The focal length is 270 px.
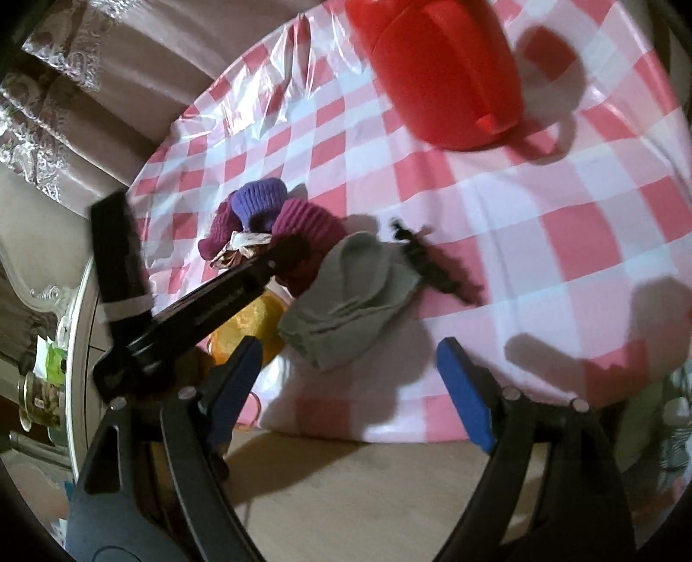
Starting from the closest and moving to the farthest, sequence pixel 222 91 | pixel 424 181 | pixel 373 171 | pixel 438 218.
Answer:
pixel 438 218
pixel 424 181
pixel 373 171
pixel 222 91

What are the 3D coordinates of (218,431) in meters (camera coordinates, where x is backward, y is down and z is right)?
(-0.062, 0.049, -0.040)

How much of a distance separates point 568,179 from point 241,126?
56.8cm

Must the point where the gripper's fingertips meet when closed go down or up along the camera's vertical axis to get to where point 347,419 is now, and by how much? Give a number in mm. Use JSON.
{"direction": "down", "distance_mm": 78}

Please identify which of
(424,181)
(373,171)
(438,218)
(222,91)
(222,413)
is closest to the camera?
(222,413)

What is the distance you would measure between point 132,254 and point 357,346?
161mm

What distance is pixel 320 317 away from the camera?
0.188 metres

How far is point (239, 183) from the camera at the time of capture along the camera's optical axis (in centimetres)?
44.9

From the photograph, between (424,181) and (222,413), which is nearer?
(222,413)

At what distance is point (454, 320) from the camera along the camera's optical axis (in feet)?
0.559

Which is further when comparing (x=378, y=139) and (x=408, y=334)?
(x=378, y=139)

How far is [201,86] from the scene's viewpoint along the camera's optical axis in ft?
1.451

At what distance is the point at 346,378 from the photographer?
19.6cm

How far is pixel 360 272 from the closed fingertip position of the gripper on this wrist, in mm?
72

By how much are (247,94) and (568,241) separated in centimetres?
58.8

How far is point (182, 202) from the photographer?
458mm

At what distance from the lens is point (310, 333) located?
187 mm

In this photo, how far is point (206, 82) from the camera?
439mm

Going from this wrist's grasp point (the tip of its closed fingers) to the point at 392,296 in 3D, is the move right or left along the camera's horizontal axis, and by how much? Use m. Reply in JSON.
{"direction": "right", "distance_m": 0.029}

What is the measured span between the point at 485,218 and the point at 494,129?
0.229 ft

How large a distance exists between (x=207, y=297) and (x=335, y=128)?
1.077 feet

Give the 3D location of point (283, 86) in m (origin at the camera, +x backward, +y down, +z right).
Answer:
(-0.420, -0.361, -0.130)

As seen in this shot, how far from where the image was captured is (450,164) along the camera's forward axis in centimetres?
22.0

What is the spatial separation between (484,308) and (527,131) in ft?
0.590

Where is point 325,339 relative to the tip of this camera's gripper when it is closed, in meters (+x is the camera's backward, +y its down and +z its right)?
(-0.055, 0.013, -0.018)

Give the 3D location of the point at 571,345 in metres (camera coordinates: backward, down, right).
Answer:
(-0.120, 0.047, 0.140)

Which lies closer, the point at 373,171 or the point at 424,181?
the point at 424,181
